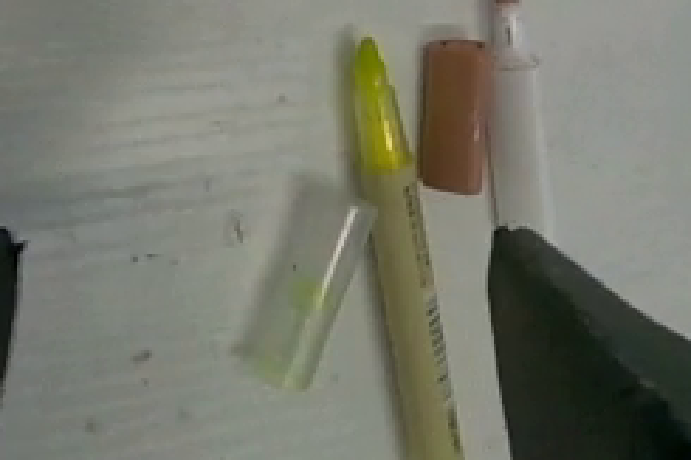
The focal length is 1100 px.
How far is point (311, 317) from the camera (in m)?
0.223
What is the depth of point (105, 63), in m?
0.192
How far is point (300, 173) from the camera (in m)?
0.215
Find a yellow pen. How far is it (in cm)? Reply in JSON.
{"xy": [401, 244], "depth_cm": 22.4}
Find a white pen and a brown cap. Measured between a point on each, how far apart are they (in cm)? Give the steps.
White pen: at (514, 131), depth ≈ 22.9 cm
Brown cap: at (458, 69), depth ≈ 22.1 cm
Gap in the image plane ≈ 1.8 cm
Depth gap = 22.9 - 22.1 = 0.8 cm
Total distance = sqrt(gap in the image plane^2 + depth gap^2) = sqrt(1.8^2 + 0.8^2) = 2.0 cm
